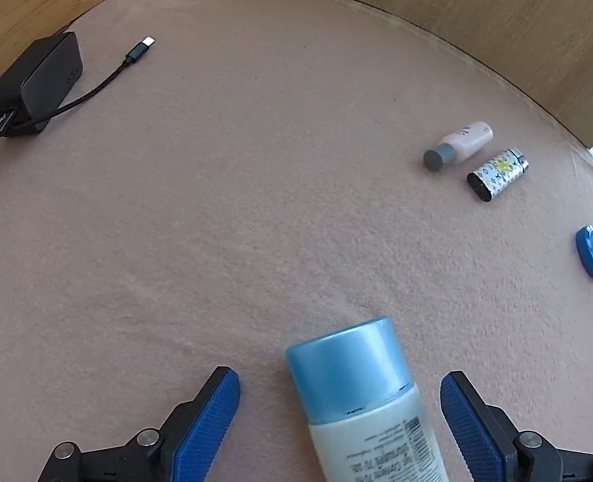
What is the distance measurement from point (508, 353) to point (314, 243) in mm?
126

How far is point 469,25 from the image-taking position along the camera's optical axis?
278 mm

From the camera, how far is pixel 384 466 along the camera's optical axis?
3.36 inches

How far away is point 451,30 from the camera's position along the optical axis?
0.29 meters

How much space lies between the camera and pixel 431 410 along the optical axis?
0.12m

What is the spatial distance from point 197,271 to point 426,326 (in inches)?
4.31

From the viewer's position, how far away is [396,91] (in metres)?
0.22

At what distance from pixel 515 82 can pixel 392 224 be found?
1.080 feet

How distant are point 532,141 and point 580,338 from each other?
200mm

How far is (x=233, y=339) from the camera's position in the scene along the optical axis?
0.408ft

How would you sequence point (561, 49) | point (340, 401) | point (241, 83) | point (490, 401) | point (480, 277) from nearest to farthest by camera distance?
1. point (340, 401)
2. point (490, 401)
3. point (480, 277)
4. point (241, 83)
5. point (561, 49)

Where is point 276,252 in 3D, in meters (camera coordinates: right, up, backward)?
(-0.009, -0.005, -0.145)

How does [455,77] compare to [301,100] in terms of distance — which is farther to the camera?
[455,77]

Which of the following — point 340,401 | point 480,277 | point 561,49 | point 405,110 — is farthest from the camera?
point 561,49

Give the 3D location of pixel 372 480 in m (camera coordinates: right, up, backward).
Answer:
(0.024, -0.081, -0.085)

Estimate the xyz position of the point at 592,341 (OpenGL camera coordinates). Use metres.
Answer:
(0.230, -0.071, -0.163)

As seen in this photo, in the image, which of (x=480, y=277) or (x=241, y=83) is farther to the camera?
(x=241, y=83)

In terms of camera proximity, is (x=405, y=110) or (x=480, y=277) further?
(x=405, y=110)

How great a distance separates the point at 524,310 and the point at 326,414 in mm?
147

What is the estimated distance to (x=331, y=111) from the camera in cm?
19.3

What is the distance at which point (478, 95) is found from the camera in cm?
25.8

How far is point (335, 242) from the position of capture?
152 millimetres

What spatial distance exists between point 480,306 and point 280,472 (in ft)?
0.44
